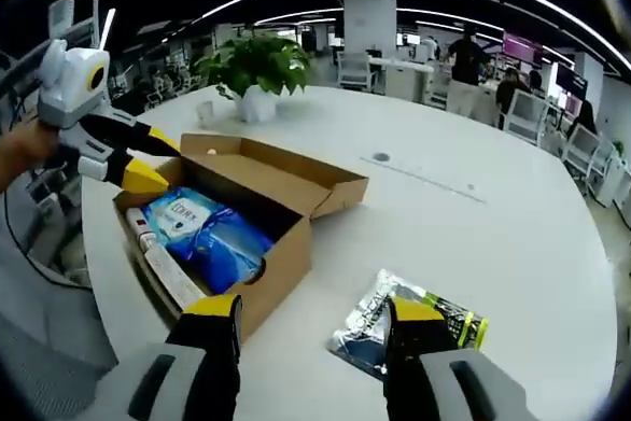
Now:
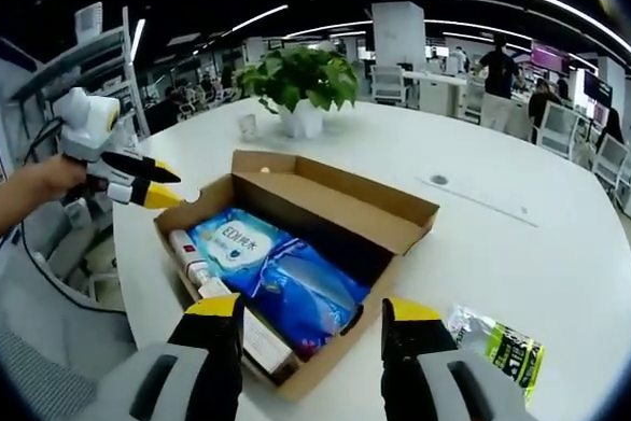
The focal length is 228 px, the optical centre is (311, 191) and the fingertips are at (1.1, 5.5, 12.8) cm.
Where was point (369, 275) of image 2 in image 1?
[278, 235]
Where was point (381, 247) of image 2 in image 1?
[293, 211]
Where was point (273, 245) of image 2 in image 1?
[209, 215]
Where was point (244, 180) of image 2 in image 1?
[191, 161]
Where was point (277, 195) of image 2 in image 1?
[217, 172]
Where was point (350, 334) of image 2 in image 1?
[258, 285]
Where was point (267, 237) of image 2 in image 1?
[206, 210]
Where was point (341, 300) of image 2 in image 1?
[255, 258]
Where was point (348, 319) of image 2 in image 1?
[255, 272]
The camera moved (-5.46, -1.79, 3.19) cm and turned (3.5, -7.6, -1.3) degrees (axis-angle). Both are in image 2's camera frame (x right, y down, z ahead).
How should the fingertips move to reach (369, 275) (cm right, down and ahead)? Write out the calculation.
Same point in image 1: (278, 235)
Lens distortion: too large to triangulate
Depth by eye: about 21.6 cm
Right of the camera: about 6.0 cm
Down from the camera: about 8.5 cm
From the fingertips = (right, down, depth) - fingertips = (6.0, 8.5, 21.6) - (1.1, 5.5, 12.8) = (4.9, 3.0, 8.8) cm
Would closing now pinch that exact spot? no
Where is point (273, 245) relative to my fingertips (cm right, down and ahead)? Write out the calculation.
Same point in image 1: (209, 215)
Lens distortion: too large to triangulate
Depth by eye: about 27.9 cm
Right of the camera: about -4.8 cm
Down from the camera: about 6.8 cm
From the fingertips = (right, down, depth) - fingertips = (-4.8, 6.8, 27.9) - (1.1, 5.5, 12.8) = (-5.9, 1.3, 15.1) cm
Would closing now pinch that exact spot? no
